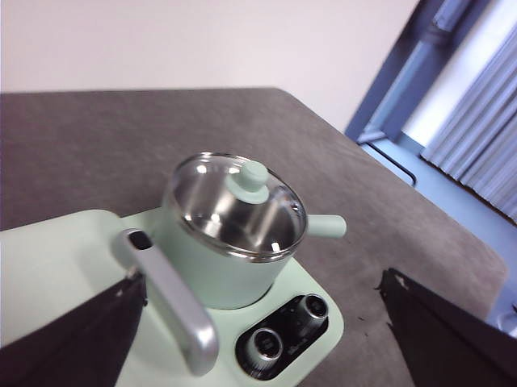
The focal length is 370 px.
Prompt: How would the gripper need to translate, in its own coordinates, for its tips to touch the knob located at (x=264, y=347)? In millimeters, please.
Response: Move 1 millimetre to the left, 194 millimetres down and 178 millimetres forward.

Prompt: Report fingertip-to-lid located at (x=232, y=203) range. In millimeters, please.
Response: It measures 248 millimetres.

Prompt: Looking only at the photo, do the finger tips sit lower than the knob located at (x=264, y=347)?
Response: No.

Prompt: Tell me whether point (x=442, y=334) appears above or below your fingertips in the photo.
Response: In the photo, point (x=442, y=334) is below the fingertips.

